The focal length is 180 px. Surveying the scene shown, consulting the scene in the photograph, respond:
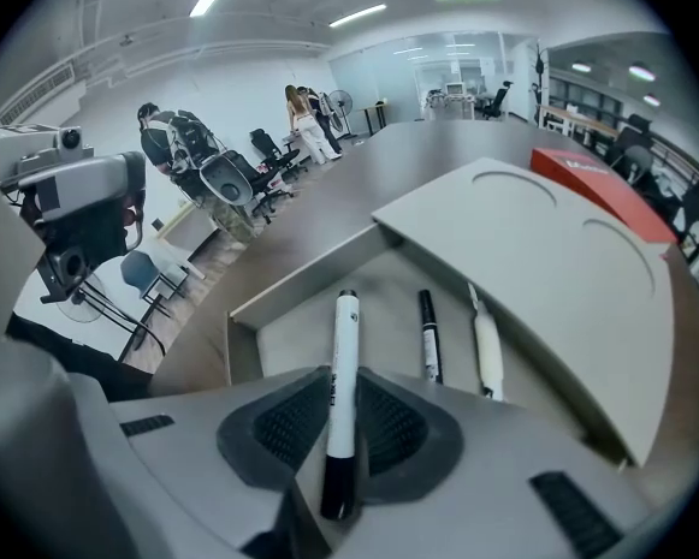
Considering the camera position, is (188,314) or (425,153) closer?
(425,153)

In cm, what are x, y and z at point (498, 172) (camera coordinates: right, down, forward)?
(15.4, -11.1, 14.2)

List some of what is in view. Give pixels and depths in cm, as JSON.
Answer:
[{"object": "white pen", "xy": [485, 351], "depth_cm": 8.8}, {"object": "black pen", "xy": [427, 337], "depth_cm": 10.6}, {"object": "open grey box", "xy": [298, 339], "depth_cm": 13.7}, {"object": "white marker", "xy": [343, 332], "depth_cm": 12.7}]

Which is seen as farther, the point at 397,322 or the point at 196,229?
the point at 196,229

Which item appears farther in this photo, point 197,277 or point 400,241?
point 197,277

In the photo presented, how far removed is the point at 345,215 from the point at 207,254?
3086 millimetres

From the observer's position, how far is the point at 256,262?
232mm

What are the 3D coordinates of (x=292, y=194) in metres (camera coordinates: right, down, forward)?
(-0.885, -1.353, 2.652)

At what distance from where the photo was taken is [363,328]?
0.128m

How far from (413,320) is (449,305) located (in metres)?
0.028

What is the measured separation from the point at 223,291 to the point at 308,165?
428.9cm

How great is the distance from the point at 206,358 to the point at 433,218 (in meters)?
0.249

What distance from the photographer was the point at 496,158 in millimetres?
261

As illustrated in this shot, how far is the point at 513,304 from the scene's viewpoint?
0.069 meters

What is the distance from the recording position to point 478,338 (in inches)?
3.76

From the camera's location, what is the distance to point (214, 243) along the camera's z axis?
254.9 centimetres

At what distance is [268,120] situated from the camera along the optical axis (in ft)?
9.299

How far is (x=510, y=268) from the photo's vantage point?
8.0 centimetres
